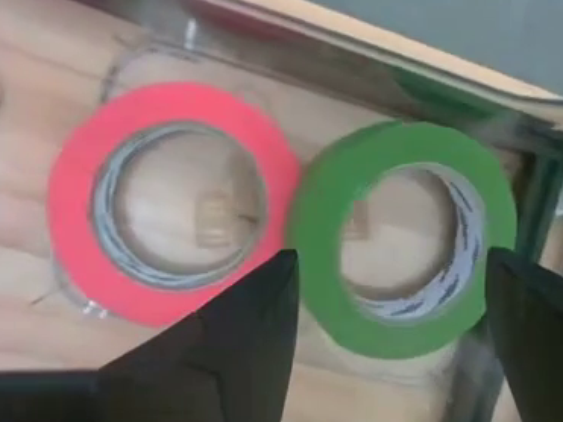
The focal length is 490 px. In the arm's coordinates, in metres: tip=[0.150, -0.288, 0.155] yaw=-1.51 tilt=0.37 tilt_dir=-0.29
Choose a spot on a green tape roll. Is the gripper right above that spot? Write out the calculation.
Green tape roll: pixel (389, 328)
Spot straight below the gripper: (337, 222)
Error right in the picture ≈ 0.026 m
Error up in the picture ≈ -0.053 m
Picture right, in the arm's axes = (cos(yaw), sin(yaw)) = (cos(-1.51), sin(-1.51)) = (0.061, -0.998)
Picture up, in the arm's axes = (-sin(yaw), cos(yaw)) = (0.998, 0.061)
Move = error right * picture right + error up * picture up = 0.026 * (0.061, -0.998) + (-0.053) * (0.998, 0.061) = (-0.051, -0.029) m
Target = tip + move = (0.150, -0.288) + (-0.051, -0.029) = (0.099, -0.317) m
Length of the move = sqrt((-0.051)^2 + (-0.029)^2) = 0.059 m
Lined up (within 0.02 m)? 0.059 >= 0.02, so no
